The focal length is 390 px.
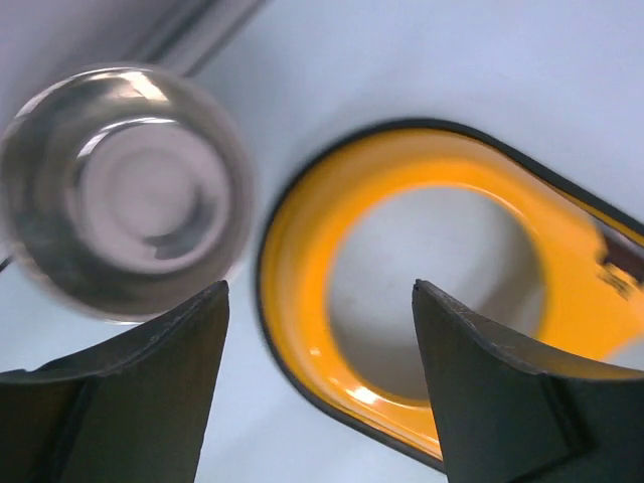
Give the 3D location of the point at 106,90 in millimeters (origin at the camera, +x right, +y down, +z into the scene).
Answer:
(-129, -91, 229)

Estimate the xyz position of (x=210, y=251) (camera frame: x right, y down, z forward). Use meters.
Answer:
(-0.074, 0.004, 0.255)

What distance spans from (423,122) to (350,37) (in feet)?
0.23

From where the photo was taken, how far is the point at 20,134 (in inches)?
8.82

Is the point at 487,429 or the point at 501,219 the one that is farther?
the point at 501,219

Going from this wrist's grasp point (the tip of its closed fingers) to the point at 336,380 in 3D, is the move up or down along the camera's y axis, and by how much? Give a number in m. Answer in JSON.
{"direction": "down", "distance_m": 0.062}

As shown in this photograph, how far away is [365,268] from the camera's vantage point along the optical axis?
0.27 m

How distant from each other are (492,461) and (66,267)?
9.79 inches

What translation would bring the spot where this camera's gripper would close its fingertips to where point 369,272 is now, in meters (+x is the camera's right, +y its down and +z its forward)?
(0.032, 0.001, 0.116)

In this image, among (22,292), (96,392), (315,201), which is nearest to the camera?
(96,392)

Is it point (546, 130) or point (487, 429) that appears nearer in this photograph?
point (487, 429)

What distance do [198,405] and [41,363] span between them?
0.21 meters

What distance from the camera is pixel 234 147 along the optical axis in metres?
0.25

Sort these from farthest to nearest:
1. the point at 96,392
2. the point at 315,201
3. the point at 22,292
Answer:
the point at 22,292
the point at 315,201
the point at 96,392

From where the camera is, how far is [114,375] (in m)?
0.07

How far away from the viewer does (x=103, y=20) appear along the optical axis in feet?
0.78

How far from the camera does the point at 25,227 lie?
0.746 ft

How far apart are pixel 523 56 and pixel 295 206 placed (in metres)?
0.18

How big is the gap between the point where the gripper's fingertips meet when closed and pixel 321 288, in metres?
0.07

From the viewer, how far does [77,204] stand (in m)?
0.25

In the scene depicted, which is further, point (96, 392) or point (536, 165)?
point (536, 165)

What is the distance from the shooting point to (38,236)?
0.23 metres

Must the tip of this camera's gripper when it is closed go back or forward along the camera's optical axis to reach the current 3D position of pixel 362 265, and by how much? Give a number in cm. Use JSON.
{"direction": "forward", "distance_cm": 11.5}

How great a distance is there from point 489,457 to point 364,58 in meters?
0.23

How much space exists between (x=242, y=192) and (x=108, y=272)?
0.323 ft

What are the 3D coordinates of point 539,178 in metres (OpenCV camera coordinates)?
(0.144, -0.044, 0.262)

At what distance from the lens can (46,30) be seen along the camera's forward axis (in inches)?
9.08
